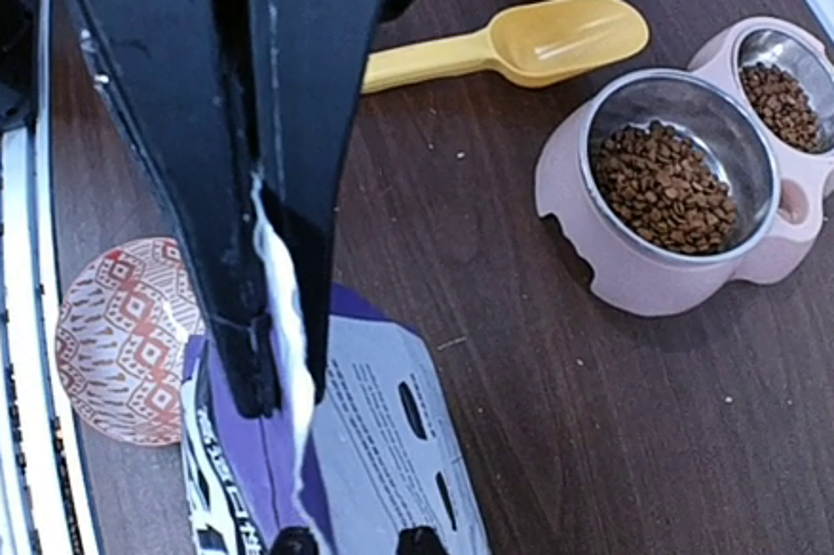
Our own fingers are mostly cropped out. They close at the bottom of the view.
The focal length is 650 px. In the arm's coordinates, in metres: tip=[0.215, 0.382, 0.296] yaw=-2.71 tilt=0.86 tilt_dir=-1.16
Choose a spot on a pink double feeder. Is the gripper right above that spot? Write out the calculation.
Pink double feeder: at (682, 270)
Where the gripper would land: (357, 543)
Gap right in the image ≈ 0.202 m
Gap up in the image ≈ 0.126 m
Image right, in the arm's axes = (cos(yaw), sin(yaw)) = (cos(-2.71), sin(-2.71)) = (-0.908, -0.418)
Image up, in the arm's axes = (-sin(yaw), cos(yaw)) = (0.418, -0.908)
Move = gap right * image right + gap up * image up = 0.202 * (-0.908, -0.418) + 0.126 * (0.418, -0.908) = (-0.131, -0.199) m
New position = tip + move = (0.215, 0.382) + (-0.131, -0.199) = (0.084, 0.183) m
Distance to move = sqrt((-0.131)^2 + (-0.199)^2) = 0.238 m
Lined up (within 0.02 m)? 0.238 >= 0.02, so no
